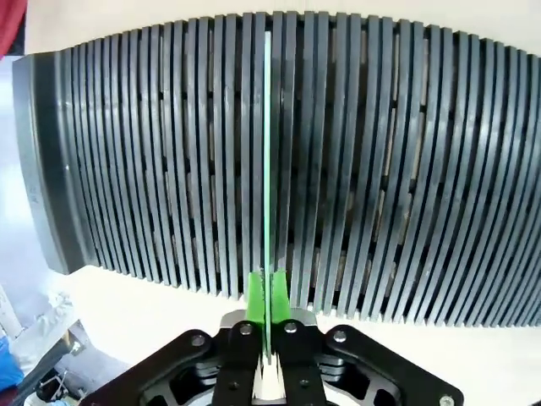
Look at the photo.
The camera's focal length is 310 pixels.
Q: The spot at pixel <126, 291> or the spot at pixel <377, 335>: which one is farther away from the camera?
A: The spot at pixel <126, 291>
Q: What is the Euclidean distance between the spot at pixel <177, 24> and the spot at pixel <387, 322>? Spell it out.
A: Twenty-three centimetres
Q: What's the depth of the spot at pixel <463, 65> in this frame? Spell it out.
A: Twelve centimetres
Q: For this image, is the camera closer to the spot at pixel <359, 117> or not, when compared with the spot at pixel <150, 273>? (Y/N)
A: Y
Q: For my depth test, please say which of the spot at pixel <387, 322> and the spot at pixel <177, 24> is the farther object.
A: The spot at pixel <387, 322>
